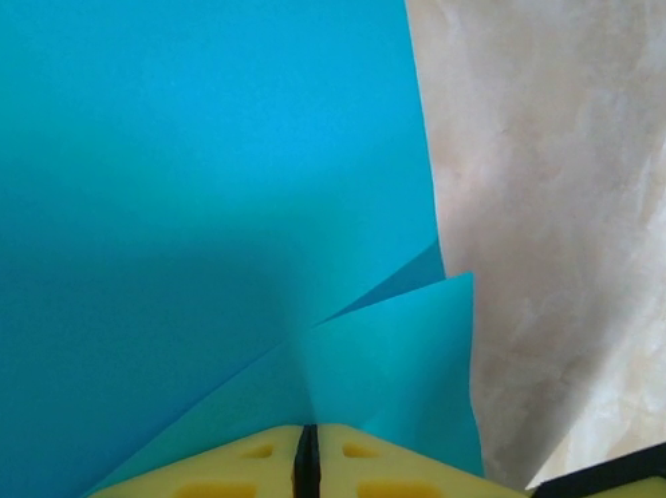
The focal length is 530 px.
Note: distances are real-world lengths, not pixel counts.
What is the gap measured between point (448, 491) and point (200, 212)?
4.8 cm

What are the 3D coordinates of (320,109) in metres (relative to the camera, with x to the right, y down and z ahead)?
(-0.002, -0.021, 0.078)

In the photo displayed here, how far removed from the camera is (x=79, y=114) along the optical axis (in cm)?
6.0

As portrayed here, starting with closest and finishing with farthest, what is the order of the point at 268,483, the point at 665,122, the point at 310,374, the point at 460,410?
1. the point at 268,483
2. the point at 310,374
3. the point at 460,410
4. the point at 665,122

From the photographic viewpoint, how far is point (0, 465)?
6.0 cm

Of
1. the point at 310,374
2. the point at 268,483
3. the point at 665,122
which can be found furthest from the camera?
the point at 665,122

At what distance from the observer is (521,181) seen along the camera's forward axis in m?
0.105

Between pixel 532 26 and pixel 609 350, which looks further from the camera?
pixel 609 350

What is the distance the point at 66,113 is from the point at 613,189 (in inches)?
4.71

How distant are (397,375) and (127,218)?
0.058 metres

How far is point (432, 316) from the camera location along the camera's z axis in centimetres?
10.0

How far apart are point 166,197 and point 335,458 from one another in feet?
0.142

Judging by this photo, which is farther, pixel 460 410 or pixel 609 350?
pixel 609 350

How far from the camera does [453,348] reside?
10.5 centimetres

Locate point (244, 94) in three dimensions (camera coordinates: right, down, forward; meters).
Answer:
(-0.012, -0.021, 0.071)

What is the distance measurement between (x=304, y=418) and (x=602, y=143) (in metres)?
0.090

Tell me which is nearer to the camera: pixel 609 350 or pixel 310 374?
pixel 310 374

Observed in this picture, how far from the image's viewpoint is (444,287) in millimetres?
102

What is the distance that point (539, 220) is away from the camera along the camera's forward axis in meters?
0.111

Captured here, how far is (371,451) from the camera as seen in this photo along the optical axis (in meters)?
0.078

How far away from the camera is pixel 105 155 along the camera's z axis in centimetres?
6.2

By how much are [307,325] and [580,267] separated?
0.240 feet

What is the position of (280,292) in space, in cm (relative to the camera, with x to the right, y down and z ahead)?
(-0.8, 0.7, 8.2)
